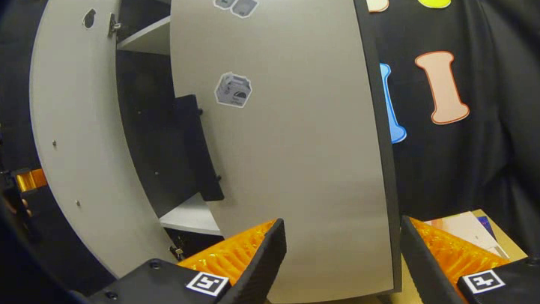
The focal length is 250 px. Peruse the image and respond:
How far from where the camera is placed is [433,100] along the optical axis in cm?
69.0

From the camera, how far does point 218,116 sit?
305mm

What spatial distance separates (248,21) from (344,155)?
0.23m

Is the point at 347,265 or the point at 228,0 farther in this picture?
the point at 347,265

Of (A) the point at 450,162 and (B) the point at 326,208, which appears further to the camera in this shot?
(A) the point at 450,162

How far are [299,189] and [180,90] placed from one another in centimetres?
22.3

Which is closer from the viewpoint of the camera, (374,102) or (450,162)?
(374,102)

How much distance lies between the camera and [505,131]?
0.56 m

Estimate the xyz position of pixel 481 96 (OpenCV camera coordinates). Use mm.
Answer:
(802, -227, 625)

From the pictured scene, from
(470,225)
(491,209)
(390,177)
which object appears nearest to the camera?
(390,177)

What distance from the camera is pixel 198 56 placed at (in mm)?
289

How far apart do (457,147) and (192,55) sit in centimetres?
91.2

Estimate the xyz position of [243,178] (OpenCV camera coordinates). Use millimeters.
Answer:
(-38, 41, 324)

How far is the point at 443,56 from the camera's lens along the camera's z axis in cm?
65.3

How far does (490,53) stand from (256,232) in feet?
3.49

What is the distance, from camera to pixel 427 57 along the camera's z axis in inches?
26.44

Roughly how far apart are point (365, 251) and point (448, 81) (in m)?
0.78

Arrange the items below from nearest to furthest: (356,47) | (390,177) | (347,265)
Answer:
(356,47) → (390,177) → (347,265)

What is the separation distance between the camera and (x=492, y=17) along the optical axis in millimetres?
467

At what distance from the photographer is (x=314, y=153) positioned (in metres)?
0.30

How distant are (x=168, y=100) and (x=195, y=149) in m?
0.41

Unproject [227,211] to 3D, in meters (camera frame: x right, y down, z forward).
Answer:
(-0.068, 0.101, 0.347)

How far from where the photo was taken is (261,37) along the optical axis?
0.27 metres
